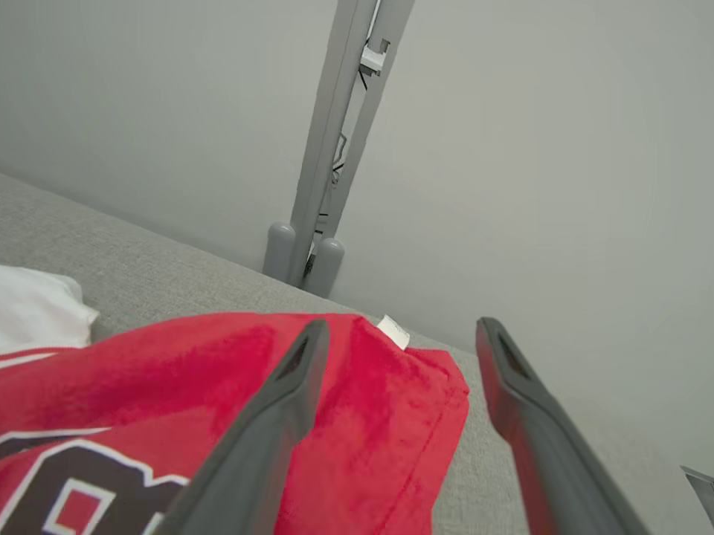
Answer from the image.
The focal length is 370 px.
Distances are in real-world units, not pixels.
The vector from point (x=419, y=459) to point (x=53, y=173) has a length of 68.1 centimeters.
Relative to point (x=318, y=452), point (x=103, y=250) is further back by 7.6 centimeters.
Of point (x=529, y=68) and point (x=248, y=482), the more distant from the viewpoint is point (x=529, y=68).
